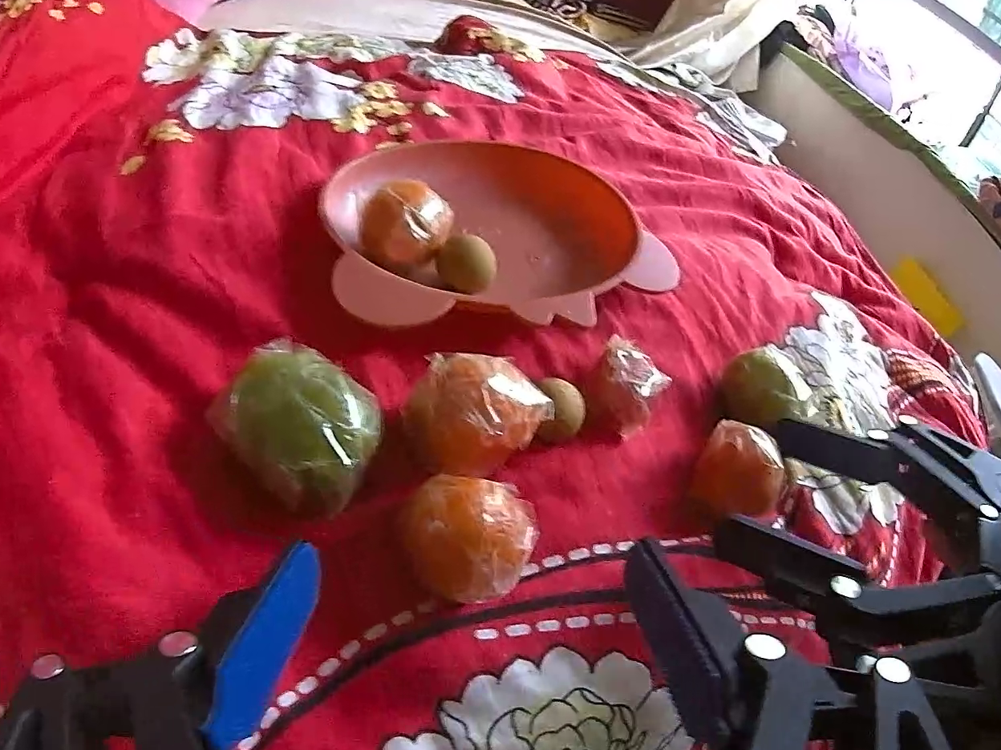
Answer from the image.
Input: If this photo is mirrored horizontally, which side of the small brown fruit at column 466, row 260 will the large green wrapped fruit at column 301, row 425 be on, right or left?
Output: right
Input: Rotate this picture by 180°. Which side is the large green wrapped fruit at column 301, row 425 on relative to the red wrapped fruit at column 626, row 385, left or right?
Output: right
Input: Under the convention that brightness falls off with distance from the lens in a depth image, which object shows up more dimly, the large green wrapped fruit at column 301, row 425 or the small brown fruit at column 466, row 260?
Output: the small brown fruit
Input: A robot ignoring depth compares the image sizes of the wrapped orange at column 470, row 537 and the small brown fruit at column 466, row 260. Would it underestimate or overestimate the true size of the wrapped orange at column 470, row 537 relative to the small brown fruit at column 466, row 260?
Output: overestimate
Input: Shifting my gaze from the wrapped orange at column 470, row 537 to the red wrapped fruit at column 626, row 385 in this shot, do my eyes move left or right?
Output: right
